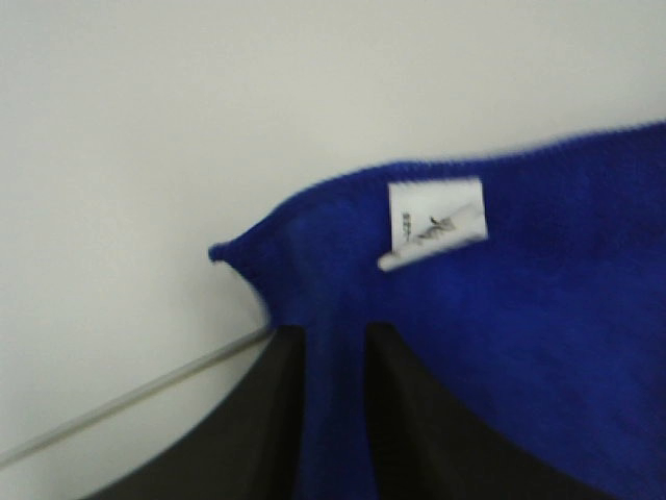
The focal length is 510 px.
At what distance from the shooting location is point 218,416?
80mm

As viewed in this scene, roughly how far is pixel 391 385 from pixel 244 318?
0.091 meters

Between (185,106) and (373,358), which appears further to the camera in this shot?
(185,106)

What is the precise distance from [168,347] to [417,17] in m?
0.186

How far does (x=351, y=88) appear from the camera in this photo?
225mm

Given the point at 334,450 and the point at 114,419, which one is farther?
the point at 114,419

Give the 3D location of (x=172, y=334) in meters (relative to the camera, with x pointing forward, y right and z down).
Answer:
(0.170, -0.052, 0.035)

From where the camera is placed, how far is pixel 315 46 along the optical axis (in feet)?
0.786

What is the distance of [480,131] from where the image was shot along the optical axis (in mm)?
209

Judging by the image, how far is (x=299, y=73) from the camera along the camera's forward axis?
0.756ft

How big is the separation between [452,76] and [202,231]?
0.126m

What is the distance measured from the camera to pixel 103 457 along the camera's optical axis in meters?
0.151

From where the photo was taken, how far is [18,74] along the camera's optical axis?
0.236m

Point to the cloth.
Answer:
[520,313]

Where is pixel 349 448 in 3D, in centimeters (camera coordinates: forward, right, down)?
(13.5, 0.5, 5.8)

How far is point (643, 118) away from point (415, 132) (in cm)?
9.1

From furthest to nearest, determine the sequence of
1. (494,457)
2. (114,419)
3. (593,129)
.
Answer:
(593,129), (114,419), (494,457)

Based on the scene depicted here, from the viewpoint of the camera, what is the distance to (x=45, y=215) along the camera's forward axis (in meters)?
0.196
